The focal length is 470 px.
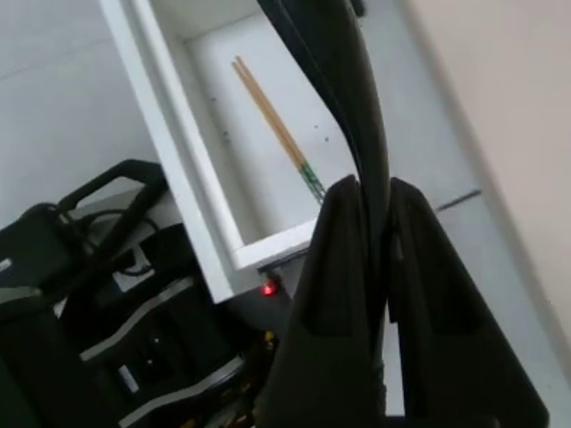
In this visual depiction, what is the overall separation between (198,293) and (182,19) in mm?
405

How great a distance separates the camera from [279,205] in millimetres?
574

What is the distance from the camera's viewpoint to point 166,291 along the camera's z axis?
75.7 cm

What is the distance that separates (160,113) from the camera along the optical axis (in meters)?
0.422

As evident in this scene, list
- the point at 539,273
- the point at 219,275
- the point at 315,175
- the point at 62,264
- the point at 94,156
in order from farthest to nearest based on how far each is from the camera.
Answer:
the point at 94,156
the point at 62,264
the point at 315,175
the point at 219,275
the point at 539,273

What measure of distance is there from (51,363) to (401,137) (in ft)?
0.904

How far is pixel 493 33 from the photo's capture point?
156 millimetres

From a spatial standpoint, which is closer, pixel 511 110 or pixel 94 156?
pixel 511 110

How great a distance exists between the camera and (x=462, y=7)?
0.518 feet

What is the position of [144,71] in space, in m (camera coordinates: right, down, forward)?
(-0.123, -0.126, 0.425)

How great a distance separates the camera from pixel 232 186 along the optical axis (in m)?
0.515

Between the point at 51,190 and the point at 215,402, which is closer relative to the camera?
the point at 215,402

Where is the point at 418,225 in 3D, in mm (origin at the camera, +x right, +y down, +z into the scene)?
(29, 3, 100)

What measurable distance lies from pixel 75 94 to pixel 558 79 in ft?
3.428

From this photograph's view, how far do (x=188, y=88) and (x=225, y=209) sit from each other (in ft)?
0.458

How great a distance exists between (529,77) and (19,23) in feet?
3.881

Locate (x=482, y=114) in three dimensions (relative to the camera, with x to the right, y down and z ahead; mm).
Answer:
(68, -34, 154)

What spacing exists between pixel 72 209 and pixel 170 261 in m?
0.176

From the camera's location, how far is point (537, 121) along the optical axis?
151mm

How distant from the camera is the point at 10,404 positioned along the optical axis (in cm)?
26.0

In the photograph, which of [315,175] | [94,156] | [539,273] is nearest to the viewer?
[539,273]

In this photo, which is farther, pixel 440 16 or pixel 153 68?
pixel 153 68

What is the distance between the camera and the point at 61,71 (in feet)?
3.403
